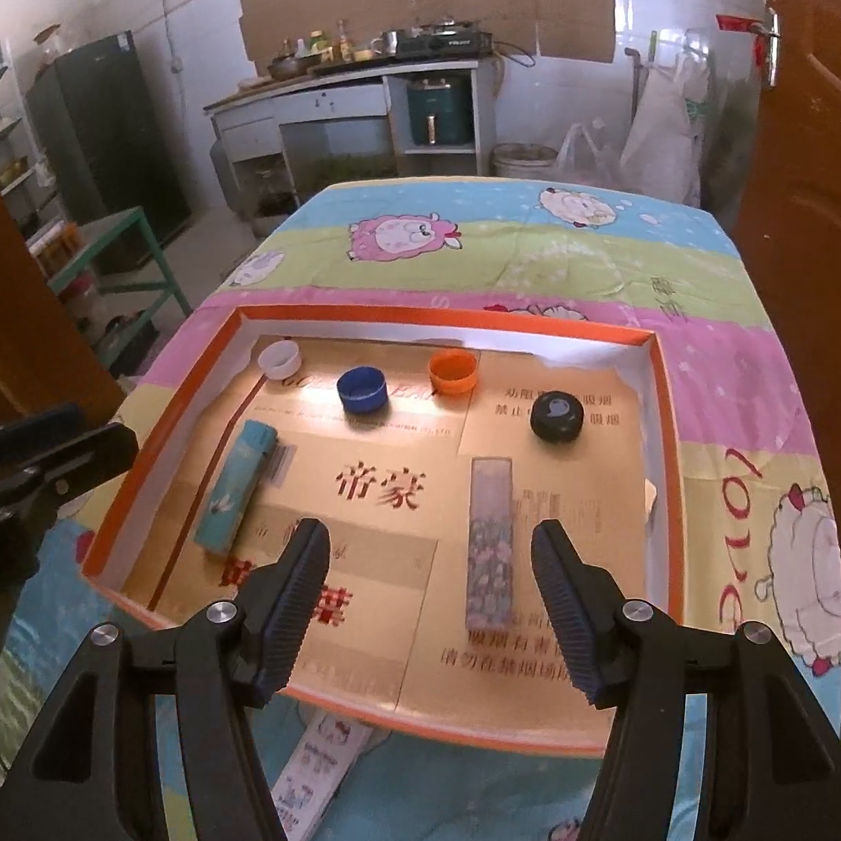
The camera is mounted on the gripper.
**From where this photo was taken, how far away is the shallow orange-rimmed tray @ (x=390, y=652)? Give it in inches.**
~6.7 in

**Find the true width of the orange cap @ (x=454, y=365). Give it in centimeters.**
~3.0 cm

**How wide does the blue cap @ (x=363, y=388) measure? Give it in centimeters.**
~3.0 cm

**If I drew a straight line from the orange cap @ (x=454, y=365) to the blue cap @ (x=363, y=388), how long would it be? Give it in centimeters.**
~6.0 cm

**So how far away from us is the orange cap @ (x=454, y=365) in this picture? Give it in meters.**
~0.270 m

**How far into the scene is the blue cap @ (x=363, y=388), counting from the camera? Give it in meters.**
~0.258 m

